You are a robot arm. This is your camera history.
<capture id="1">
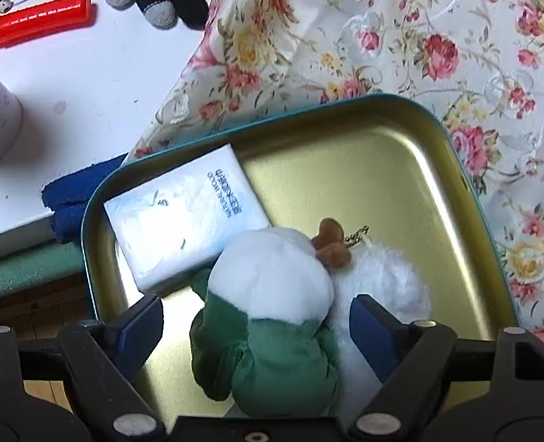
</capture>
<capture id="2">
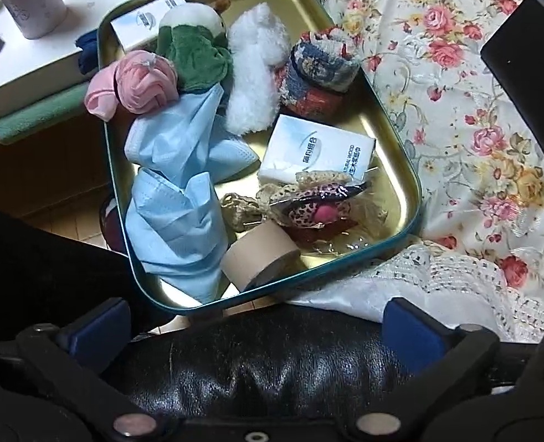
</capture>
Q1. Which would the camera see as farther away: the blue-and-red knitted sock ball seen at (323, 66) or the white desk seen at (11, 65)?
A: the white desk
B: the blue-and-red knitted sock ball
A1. A

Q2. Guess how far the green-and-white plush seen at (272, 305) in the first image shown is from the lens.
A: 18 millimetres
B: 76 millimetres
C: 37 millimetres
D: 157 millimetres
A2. D

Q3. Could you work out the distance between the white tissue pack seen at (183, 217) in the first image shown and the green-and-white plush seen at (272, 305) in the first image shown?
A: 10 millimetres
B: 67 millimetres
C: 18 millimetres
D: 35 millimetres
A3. B

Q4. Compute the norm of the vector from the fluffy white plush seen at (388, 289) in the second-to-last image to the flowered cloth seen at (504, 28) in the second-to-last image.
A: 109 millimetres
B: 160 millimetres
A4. B

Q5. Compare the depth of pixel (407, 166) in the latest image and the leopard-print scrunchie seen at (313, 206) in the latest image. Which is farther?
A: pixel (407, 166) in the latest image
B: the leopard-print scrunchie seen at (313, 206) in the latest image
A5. A

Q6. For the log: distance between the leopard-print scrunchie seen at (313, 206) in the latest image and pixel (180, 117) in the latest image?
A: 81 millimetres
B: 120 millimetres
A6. B

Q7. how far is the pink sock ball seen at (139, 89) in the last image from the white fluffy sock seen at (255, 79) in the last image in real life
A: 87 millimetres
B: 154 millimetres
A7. A

